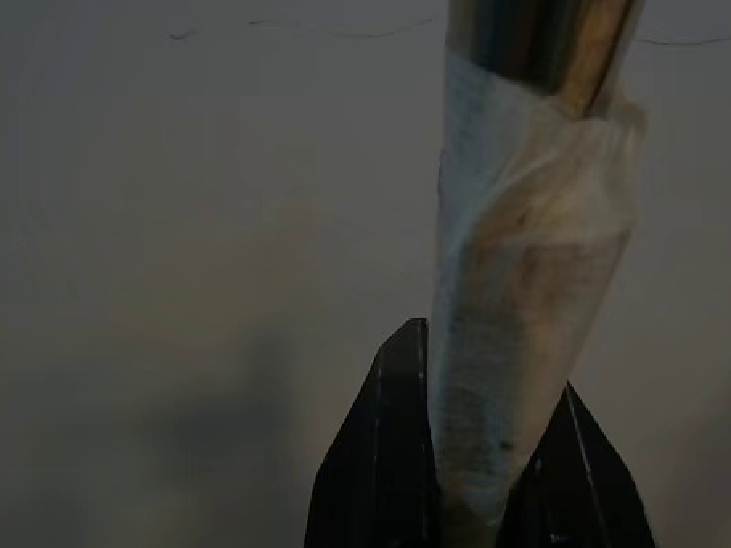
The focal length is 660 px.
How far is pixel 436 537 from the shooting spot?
0.066 m

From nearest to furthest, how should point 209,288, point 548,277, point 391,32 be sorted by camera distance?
point 548,277 < point 391,32 < point 209,288

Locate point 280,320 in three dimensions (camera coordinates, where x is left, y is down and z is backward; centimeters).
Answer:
(4.5, 2.5, -36.0)

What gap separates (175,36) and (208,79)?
0.067 feet

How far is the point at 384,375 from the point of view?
3.14 inches

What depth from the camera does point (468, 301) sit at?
0.060 metres

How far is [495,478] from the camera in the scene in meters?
0.068

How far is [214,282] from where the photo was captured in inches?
13.72

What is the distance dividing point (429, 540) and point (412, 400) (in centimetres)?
1.7

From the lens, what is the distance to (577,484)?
0.220 ft

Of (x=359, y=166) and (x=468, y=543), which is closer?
(x=468, y=543)

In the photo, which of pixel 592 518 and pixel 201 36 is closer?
pixel 592 518

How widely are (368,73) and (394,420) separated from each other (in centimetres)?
22.1

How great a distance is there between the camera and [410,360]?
8.2 centimetres

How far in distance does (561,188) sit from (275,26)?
235 mm

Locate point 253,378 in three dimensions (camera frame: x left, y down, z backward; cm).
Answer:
(6.5, 6.1, -39.0)

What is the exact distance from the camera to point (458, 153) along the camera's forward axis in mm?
58

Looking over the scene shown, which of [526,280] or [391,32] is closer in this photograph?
[526,280]

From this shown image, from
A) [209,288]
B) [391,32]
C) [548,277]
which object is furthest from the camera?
[209,288]

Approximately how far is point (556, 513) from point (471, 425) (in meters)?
0.012

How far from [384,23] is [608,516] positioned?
23.0 centimetres

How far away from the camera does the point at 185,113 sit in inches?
11.55

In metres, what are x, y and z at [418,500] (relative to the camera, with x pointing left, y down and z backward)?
(-0.005, 0.023, -0.065)
